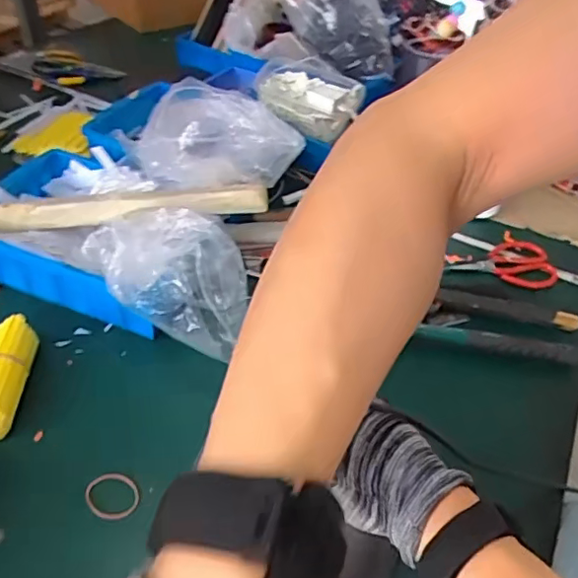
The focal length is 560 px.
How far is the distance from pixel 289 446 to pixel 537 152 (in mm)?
144

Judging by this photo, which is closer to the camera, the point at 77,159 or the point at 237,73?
the point at 77,159

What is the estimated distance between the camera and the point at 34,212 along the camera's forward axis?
65.3 cm

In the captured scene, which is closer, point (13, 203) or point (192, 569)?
point (192, 569)

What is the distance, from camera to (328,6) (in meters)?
0.892

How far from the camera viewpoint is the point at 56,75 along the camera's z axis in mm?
1006

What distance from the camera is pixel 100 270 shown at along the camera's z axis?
0.605 meters

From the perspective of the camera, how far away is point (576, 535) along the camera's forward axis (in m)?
0.480

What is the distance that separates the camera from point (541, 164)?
0.214 meters

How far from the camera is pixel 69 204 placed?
0.657m

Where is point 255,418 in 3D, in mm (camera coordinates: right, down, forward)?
(-10, 40, 173)

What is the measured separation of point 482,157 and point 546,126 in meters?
0.024

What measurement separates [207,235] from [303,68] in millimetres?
429

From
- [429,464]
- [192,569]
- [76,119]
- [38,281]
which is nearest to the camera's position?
[192,569]

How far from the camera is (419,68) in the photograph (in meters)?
1.025

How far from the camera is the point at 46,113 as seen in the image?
934mm

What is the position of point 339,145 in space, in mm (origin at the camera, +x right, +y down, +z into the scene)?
(23, -64, 250)

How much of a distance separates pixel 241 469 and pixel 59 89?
1.009 meters

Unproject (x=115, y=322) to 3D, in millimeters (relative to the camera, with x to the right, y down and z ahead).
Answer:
(-201, 38, 648)

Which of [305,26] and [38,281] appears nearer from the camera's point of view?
[38,281]

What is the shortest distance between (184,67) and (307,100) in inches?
13.43

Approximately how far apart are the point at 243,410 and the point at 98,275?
18.45 inches

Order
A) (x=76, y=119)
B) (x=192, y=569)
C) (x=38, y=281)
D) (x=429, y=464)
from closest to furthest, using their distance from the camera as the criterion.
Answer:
(x=192, y=569) < (x=429, y=464) < (x=38, y=281) < (x=76, y=119)
